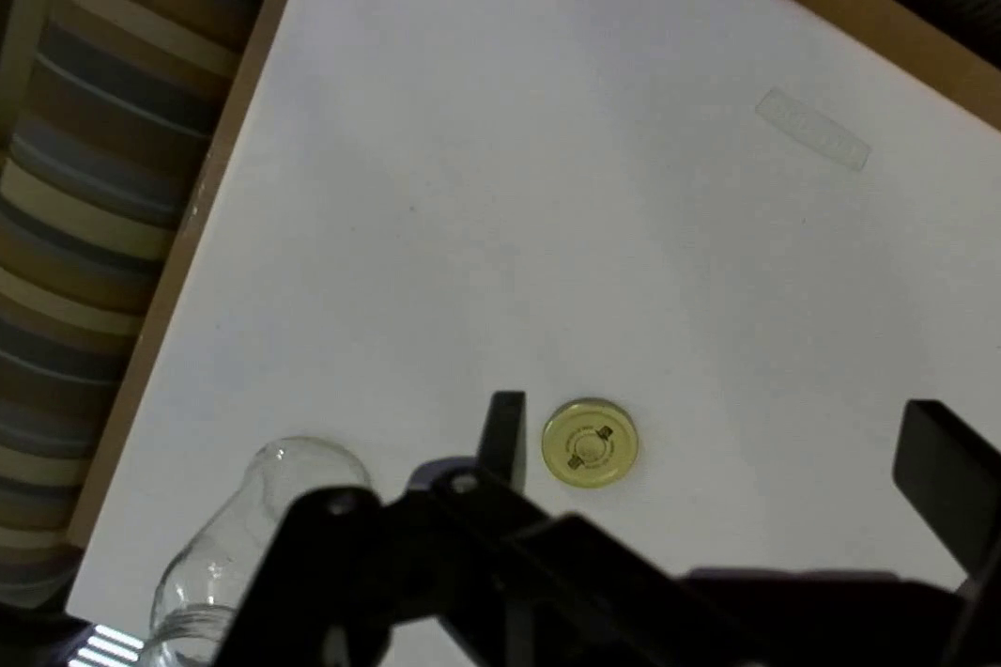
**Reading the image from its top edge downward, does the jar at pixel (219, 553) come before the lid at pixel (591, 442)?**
no

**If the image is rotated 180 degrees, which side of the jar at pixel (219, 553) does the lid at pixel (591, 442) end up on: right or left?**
left

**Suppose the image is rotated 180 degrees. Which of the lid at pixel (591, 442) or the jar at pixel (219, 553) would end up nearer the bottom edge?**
the lid

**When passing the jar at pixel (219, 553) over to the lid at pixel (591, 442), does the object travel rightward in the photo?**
yes

